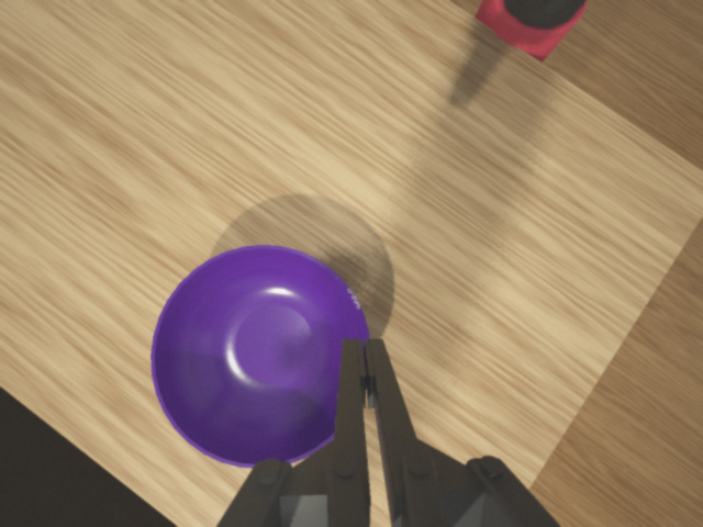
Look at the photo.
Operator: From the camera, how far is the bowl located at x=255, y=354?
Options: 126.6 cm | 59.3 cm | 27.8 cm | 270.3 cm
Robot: 27.8 cm
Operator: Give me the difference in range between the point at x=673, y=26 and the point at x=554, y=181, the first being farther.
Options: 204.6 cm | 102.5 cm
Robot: 102.5 cm
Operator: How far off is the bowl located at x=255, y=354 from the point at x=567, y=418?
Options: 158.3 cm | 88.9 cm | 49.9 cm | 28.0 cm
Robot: 28.0 cm
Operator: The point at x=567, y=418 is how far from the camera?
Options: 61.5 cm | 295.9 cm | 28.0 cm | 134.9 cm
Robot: 28.0 cm
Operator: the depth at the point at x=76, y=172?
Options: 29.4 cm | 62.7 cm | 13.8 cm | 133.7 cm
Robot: 29.4 cm
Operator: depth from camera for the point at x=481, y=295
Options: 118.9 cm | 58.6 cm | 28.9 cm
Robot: 28.9 cm
